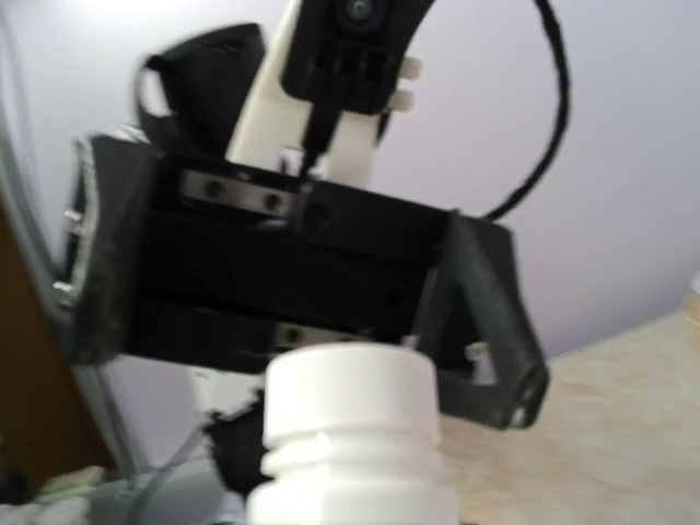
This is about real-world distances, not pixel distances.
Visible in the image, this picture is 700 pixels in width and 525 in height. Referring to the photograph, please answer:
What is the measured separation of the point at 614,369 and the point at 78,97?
0.763 m

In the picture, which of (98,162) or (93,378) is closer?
(98,162)

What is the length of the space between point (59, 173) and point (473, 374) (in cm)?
69.3

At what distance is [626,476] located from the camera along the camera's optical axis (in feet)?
1.465

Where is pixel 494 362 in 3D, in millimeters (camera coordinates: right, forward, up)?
(37, 135, -25)

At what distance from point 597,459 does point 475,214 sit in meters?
0.349

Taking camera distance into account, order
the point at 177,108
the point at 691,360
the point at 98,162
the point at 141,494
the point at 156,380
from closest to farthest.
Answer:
the point at 98,162 < the point at 177,108 < the point at 691,360 < the point at 141,494 < the point at 156,380

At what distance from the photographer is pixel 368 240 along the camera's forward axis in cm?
18.0

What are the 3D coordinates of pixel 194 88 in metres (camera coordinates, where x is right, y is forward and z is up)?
(-0.066, 0.235, 0.077)

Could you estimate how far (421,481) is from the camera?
0.072 meters

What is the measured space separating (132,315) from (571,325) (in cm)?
70.2

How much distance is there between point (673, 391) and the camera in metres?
0.537

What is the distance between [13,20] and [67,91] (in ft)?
0.420

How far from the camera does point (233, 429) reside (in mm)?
489

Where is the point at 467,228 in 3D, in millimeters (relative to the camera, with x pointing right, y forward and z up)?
(38, 171, 11)

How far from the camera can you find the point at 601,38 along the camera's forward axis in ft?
2.209

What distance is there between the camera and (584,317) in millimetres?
748

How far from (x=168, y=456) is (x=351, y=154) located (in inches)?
28.71

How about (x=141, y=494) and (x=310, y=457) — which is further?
(x=141, y=494)

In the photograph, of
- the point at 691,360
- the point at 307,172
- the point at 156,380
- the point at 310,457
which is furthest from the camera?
the point at 156,380

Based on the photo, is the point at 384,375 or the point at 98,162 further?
the point at 98,162

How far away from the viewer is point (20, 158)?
694mm

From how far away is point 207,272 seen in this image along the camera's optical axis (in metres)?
0.176
